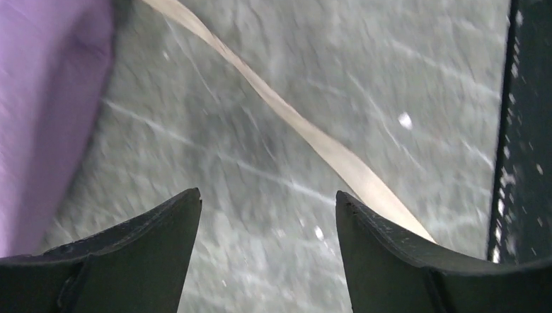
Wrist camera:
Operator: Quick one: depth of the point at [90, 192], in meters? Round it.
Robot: 0.23 m.
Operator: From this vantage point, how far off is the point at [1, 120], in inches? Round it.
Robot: 6 in.
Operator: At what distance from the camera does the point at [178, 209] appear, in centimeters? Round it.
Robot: 12 cm.
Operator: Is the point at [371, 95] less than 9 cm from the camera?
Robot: No.
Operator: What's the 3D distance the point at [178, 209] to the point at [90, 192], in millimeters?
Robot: 146 mm.
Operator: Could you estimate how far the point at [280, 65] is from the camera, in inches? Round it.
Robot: 9 in.
